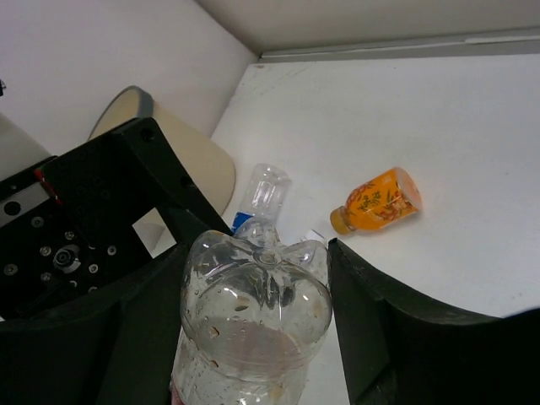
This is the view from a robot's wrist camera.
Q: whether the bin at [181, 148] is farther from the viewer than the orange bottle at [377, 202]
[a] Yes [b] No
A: [a] Yes
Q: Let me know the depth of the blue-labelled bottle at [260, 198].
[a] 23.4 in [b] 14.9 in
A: [a] 23.4 in
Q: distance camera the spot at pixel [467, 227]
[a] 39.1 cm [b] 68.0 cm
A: [a] 39.1 cm
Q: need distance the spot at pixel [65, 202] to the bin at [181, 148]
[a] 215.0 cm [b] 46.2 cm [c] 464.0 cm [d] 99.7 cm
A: [b] 46.2 cm
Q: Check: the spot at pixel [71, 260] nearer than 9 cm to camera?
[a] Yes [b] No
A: [b] No
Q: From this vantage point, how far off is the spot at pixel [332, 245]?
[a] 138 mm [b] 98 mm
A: [a] 138 mm
